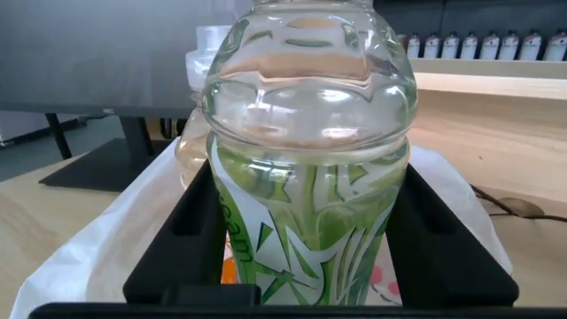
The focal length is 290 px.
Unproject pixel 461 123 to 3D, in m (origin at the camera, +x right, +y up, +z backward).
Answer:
(0.242, 0.046, -0.391)

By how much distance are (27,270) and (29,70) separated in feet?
1.130

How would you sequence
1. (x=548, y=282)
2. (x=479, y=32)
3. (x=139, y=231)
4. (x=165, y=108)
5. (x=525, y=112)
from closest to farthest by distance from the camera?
(x=139, y=231), (x=548, y=282), (x=525, y=112), (x=165, y=108), (x=479, y=32)

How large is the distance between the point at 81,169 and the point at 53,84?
147mm

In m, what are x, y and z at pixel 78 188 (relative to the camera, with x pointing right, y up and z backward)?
(-0.324, -0.049, -0.467)

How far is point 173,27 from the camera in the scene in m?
0.410

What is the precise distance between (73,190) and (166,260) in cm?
50.1

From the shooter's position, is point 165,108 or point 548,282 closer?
point 548,282

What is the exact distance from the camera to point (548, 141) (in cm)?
35.3

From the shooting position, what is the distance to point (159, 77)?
0.433 metres

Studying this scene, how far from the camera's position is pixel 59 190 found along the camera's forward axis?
1.536ft

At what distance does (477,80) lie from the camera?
281 mm

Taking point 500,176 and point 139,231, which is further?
point 500,176

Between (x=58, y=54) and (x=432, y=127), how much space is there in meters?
0.585

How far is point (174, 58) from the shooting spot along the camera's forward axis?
1.378ft

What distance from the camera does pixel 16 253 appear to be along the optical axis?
0.342 meters

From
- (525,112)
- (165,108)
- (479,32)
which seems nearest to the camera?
(525,112)

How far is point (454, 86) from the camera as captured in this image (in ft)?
0.952

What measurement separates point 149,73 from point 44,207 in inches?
9.81

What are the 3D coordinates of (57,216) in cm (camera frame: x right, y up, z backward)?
(-31.1, -8.2, -40.5)

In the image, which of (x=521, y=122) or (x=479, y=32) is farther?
(x=479, y=32)

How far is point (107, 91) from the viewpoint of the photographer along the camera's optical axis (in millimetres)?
463
